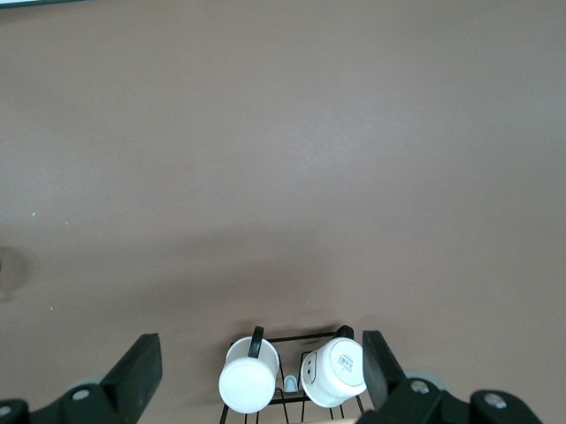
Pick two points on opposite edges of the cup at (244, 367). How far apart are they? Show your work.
Physical size ~ 8.0 cm
Edge pixels: (226, 362), (275, 377)
Apparent size = sqrt((275 - 226)**2 + (377 - 362)**2) = 51 px
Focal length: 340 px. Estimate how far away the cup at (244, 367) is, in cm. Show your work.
Depth = focal length * physical size / apparent size = 340 * 8.0 / 51 = 53.3 cm
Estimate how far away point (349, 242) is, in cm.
64.1
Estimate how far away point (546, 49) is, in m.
0.600
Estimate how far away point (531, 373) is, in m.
0.669
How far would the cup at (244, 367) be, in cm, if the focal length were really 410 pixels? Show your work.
Depth = focal length * physical size / apparent size = 410 * 8.0 / 51 = 64.3 cm
